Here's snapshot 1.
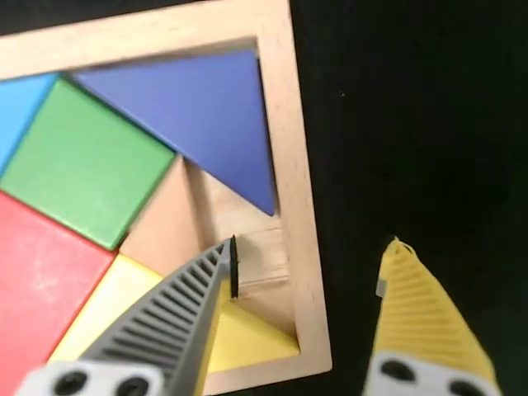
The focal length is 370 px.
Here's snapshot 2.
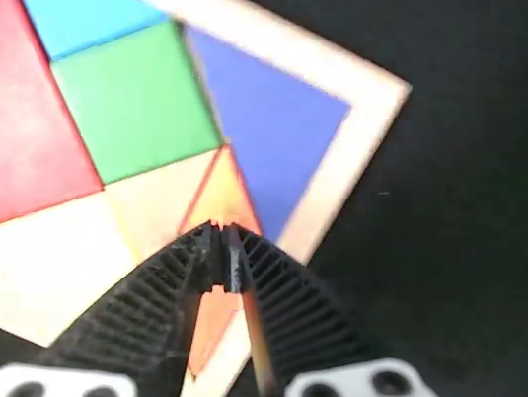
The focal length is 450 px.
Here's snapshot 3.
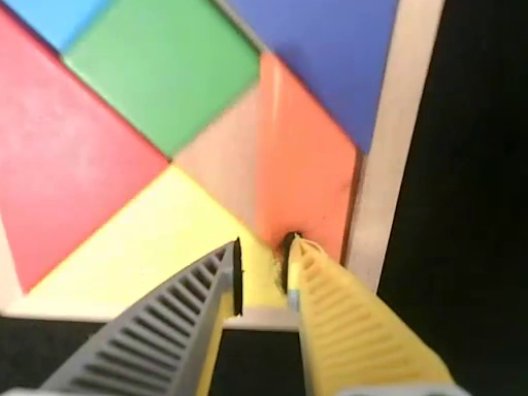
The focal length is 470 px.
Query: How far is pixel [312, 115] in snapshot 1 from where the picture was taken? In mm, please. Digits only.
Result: 108
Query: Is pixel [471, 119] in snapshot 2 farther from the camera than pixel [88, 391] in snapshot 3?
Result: yes
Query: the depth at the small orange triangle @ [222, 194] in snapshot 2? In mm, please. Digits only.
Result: 141
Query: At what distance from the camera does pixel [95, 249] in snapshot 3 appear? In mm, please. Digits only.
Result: 139
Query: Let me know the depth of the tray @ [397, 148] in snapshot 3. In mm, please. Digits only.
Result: 121
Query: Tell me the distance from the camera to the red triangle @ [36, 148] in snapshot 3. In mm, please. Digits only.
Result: 123
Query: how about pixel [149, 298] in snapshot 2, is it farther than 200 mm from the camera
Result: no
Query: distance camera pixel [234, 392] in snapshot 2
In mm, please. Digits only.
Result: 165
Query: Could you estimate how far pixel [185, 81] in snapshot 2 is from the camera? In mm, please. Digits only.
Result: 129
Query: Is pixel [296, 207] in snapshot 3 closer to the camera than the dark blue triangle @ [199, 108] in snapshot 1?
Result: no
